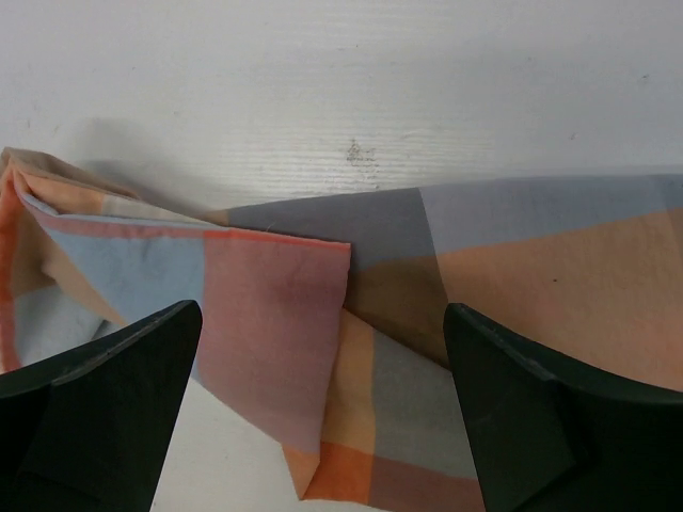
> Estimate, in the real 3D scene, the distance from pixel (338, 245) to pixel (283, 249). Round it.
approximately 0.03 meters
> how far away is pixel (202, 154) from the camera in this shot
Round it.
approximately 0.24 meters
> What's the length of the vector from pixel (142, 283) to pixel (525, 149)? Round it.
approximately 0.20 meters
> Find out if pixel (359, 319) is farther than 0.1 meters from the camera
yes
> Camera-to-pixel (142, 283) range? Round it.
approximately 0.21 meters
